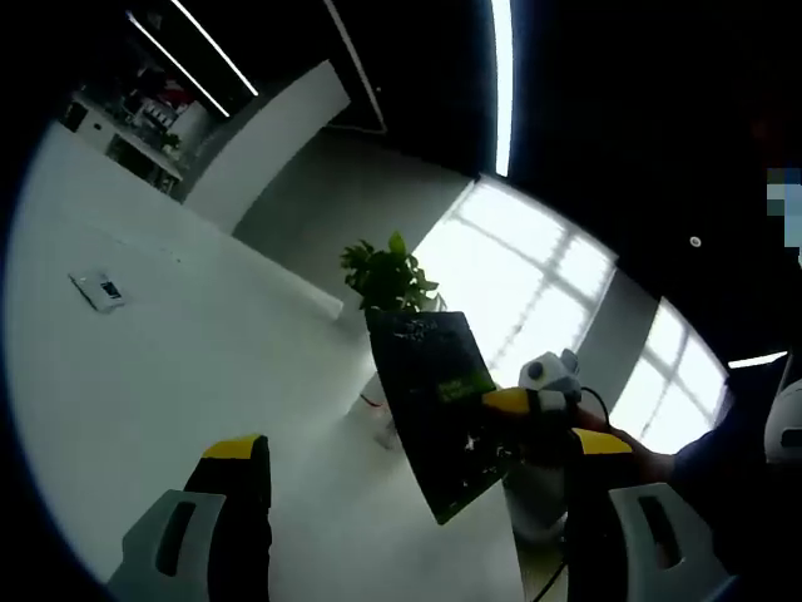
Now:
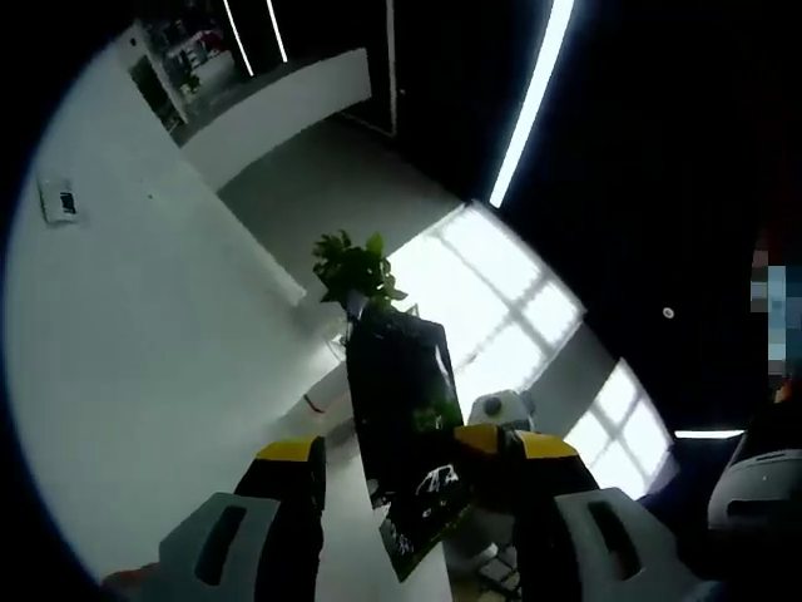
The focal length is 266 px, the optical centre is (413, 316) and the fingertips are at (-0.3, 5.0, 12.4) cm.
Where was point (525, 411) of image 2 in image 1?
[566, 370]
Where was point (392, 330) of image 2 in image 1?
[411, 327]
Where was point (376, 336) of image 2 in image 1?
[397, 335]
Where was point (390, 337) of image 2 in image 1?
[410, 334]
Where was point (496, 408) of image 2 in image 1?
[538, 372]
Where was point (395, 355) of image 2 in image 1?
[418, 348]
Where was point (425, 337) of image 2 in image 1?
[444, 327]
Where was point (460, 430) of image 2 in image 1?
[489, 396]
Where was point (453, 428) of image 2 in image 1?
[481, 395]
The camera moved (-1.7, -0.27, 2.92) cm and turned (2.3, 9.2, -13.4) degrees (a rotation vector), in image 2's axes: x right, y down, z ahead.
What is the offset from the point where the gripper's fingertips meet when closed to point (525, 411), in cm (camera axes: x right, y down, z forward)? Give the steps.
Match in image 1: (566, 370)
Lens distortion: too large to triangulate
Estimated depth ≈ 27.2 cm
Right of the camera ≈ 12.8 cm
Down from the camera ≈ 11.0 cm
From the fingertips = (right, down, depth) - fingertips = (12.8, 11.0, 27.2) - (-0.3, 5.0, 12.4) = (13.1, 6.0, 14.8) cm
Between the fingers? no
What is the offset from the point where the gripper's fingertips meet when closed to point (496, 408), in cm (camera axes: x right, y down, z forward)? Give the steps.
Match in image 1: (538, 372)
Lens distortion: too large to triangulate
Estimated depth ≈ 28.5 cm
Right of the camera ≈ 9.6 cm
Down from the camera ≈ 10.7 cm
From the fingertips = (right, down, depth) - fingertips = (9.6, 10.7, 28.5) - (-0.3, 5.0, 12.4) = (9.9, 5.7, 16.1) cm
Between the fingers? no
